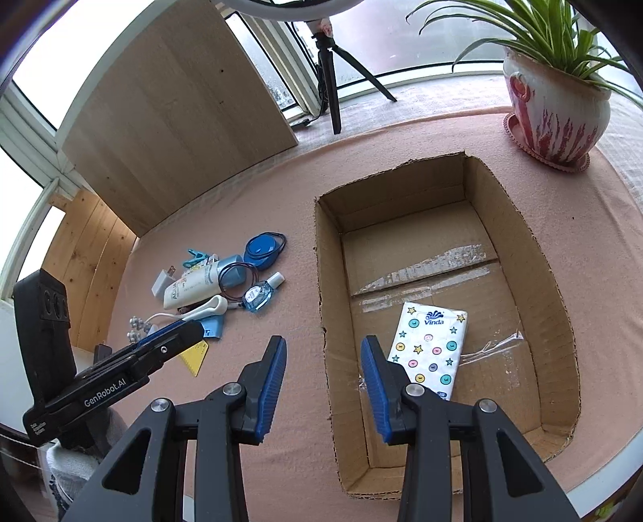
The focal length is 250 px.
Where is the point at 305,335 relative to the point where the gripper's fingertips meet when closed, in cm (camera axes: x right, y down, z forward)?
(-1.9, 2.1, 11.5)

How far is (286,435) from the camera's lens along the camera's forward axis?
0.206m

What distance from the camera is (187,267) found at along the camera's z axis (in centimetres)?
37.8

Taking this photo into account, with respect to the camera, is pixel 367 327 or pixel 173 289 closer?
pixel 367 327

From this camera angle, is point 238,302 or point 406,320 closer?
point 406,320

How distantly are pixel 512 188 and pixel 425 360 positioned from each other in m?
0.229

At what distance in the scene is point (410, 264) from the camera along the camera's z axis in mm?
226

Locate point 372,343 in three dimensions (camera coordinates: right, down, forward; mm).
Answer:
(23, 29, 109)

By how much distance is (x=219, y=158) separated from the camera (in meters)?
0.427

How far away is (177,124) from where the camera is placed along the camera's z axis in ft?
1.158

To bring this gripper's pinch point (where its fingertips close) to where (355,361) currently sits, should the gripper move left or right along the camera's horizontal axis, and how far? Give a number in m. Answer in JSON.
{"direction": "right", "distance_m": 0.027}

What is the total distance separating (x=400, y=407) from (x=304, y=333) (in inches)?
7.09

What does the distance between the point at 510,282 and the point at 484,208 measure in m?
0.075

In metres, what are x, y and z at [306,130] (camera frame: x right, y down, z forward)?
(-0.034, -0.296, 0.433)

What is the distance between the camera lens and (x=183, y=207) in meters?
0.509

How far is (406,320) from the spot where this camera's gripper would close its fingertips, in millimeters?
81

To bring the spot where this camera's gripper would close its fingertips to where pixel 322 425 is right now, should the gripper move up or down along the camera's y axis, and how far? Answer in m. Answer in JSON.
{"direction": "down", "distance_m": 0.097}

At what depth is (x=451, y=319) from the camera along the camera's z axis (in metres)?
0.166

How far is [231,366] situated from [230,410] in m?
0.221

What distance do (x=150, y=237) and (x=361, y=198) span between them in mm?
588

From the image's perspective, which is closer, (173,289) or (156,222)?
(173,289)

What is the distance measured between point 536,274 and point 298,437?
0.247 m

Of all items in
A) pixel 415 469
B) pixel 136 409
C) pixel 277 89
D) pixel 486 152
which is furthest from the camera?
pixel 277 89

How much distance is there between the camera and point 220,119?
1.181ft

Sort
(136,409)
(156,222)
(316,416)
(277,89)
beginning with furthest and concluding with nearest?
(156,222)
(277,89)
(136,409)
(316,416)

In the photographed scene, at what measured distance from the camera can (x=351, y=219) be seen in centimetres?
25.6

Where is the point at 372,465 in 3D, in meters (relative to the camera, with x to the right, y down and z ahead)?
(0.041, 0.156, 0.161)
